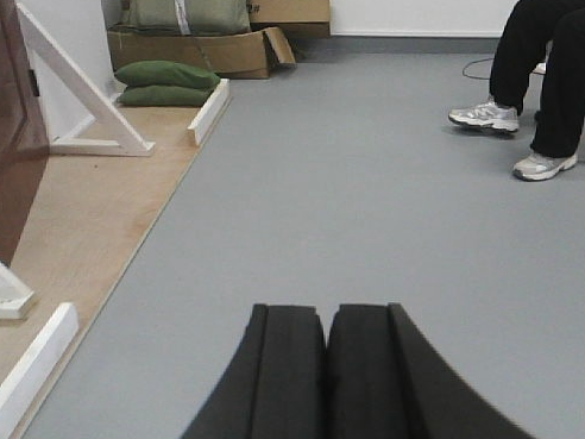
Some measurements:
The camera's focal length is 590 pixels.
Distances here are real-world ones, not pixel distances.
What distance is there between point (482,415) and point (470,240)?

About 178 cm apart.

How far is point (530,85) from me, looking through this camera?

About 306 cm from the camera.

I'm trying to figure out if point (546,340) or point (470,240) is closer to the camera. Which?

Closer: point (546,340)

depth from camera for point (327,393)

Depth: 11 cm.

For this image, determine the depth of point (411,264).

It's 170 cm away.

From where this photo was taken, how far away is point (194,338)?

Around 147 cm.

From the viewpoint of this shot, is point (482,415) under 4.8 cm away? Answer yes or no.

No.

